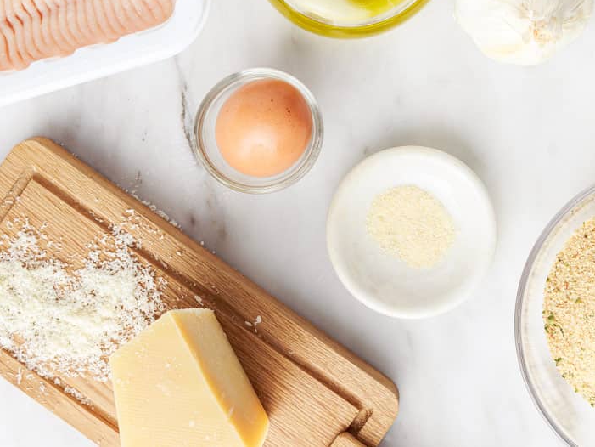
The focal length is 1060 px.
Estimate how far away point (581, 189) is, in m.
0.494
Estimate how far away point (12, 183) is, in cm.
49.4
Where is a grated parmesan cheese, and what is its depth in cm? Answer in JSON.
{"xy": [53, 300], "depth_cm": 48.9}
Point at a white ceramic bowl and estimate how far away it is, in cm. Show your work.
Location: (386, 268)
Edge pixels: (379, 311), (443, 152)
Span in pixels = √((443 - 379)² + (311 - 152)²) = 171 px
True span ≈ 7.8 cm
Distance = focal length × true span / span in pixels = 1060 × 7.8 / 171 = 48.4 cm
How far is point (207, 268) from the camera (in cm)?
48.9
